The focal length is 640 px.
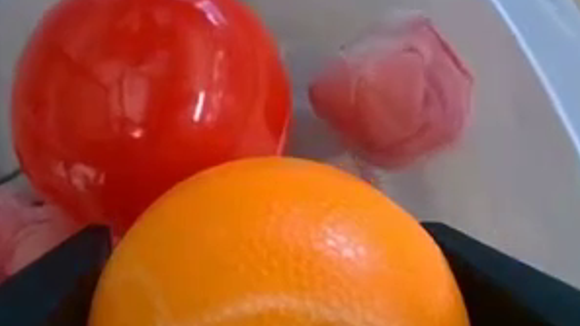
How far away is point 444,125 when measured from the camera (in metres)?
0.125

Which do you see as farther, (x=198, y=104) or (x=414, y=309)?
(x=198, y=104)

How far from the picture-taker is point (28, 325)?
6.8cm

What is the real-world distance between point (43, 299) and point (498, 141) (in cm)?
10.4

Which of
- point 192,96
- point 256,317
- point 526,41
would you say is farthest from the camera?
point 526,41

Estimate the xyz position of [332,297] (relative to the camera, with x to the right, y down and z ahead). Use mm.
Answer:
(4, 15, 71)

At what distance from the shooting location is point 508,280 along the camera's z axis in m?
0.087

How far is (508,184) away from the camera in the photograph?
0.142 metres

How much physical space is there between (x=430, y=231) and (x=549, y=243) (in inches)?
1.82

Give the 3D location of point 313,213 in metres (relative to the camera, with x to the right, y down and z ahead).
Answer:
(0.003, 0.006, 0.076)

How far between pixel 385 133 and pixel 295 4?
0.044 metres

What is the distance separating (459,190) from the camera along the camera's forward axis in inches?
5.62

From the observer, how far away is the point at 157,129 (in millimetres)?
99

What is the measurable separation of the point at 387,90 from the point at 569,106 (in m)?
0.046

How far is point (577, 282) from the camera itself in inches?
5.46

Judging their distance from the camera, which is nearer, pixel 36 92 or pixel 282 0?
pixel 36 92

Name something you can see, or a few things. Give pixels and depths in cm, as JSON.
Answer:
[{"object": "orange toy fruit", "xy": [280, 319], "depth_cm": 6.9}, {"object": "red ball", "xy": [147, 84], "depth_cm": 10.0}]

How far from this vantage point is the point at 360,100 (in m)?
0.125
